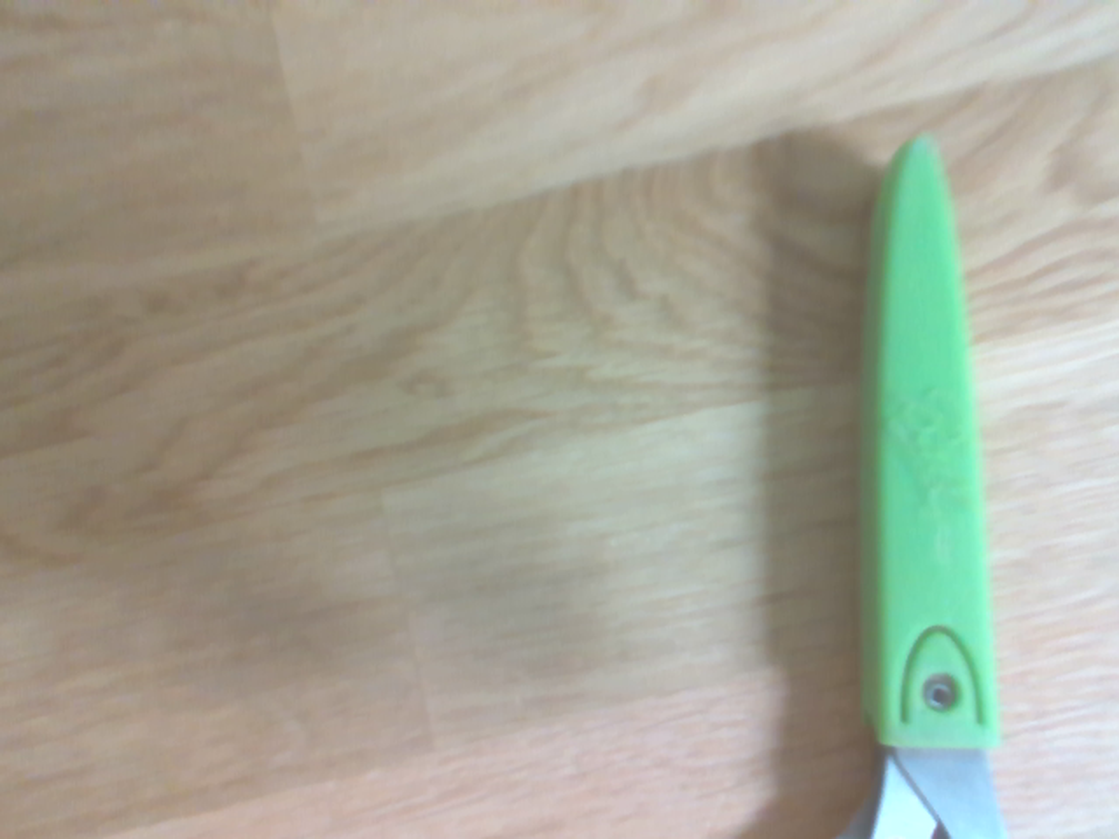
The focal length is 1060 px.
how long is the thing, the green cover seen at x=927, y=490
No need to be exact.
104 millimetres
